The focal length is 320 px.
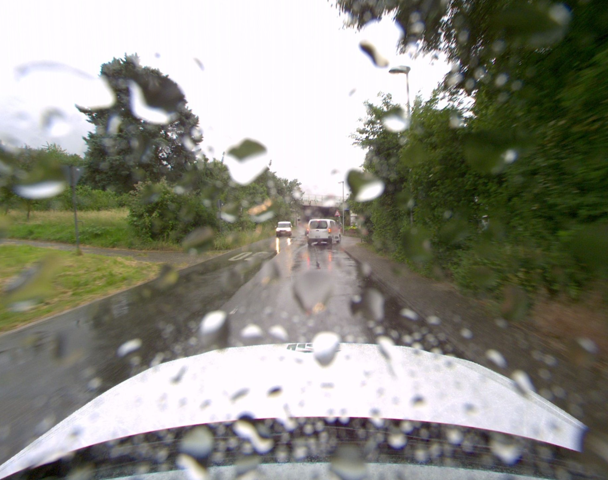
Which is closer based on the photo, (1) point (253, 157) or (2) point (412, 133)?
(2) point (412, 133)

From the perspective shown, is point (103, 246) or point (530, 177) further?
point (103, 246)

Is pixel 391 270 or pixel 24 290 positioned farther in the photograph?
pixel 391 270

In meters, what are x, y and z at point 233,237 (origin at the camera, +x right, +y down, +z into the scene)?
(-4.43, -0.20, 20.55)

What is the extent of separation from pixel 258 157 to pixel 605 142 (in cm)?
5738

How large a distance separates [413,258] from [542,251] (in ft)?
16.7

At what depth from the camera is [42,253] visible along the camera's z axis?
1158 cm

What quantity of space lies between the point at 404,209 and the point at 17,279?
10177 millimetres

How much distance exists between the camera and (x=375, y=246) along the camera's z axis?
1437 centimetres

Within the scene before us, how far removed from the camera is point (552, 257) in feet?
14.6

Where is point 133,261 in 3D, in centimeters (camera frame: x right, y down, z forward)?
(-639, 77, 1230)

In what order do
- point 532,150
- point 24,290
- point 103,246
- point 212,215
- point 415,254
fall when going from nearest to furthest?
point 532,150
point 24,290
point 415,254
point 103,246
point 212,215

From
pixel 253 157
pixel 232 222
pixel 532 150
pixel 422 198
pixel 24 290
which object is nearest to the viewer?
pixel 532 150

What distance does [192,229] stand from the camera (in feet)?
62.6

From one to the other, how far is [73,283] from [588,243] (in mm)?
9898

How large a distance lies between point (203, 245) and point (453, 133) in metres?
15.4

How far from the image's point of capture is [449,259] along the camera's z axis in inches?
282

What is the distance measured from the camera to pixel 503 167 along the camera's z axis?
5246 millimetres

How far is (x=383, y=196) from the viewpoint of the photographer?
1261cm

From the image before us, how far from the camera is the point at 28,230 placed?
1778cm

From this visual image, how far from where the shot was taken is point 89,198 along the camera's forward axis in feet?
150

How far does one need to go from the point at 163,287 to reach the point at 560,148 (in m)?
17.9

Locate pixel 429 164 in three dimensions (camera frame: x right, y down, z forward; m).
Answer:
(2.78, -1.67, 7.04)
